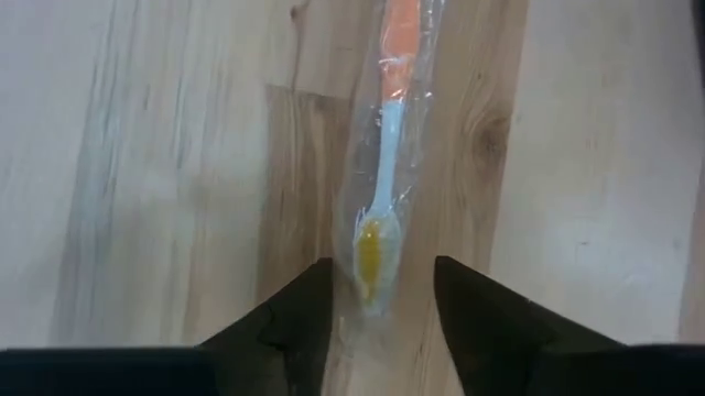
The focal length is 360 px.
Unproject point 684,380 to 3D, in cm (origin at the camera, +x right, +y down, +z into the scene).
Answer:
(3.4, 1.8, 3.6)

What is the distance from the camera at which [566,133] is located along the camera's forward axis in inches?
5.14

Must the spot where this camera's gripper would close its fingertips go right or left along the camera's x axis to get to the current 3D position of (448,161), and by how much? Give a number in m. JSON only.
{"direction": "right", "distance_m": 0.022}

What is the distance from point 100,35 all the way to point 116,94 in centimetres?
1.7

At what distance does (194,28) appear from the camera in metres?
0.104

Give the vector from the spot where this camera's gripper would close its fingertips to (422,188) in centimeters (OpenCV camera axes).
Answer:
(1.3, -2.3, 1.0)

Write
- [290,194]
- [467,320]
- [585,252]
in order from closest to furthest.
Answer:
1. [467,320]
2. [290,194]
3. [585,252]

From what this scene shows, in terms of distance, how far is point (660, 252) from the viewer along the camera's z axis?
0.141m

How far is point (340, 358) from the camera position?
11.5cm

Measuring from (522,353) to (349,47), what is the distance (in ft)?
0.318

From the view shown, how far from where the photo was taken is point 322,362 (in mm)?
88

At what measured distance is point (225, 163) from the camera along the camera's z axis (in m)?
0.107

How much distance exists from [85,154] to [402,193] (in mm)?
94

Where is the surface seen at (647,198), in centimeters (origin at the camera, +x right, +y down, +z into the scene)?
(11.5, -0.1, 13.9)

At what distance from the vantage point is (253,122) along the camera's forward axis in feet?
0.355

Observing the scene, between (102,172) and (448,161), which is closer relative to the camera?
(102,172)

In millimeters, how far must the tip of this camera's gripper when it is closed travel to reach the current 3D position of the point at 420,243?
16

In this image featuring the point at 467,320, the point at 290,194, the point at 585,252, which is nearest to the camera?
the point at 467,320

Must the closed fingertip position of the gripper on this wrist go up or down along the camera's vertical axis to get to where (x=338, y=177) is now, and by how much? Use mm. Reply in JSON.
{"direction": "up", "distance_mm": 27}

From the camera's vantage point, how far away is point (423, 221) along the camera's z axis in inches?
4.72

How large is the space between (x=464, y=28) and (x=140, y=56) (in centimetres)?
10.3

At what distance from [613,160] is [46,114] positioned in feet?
0.615

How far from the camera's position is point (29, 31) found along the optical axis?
96 millimetres

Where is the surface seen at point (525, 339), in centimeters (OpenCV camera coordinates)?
(2.9, 2.4, 6.0)

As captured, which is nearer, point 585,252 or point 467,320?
point 467,320

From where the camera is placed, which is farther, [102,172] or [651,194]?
[651,194]
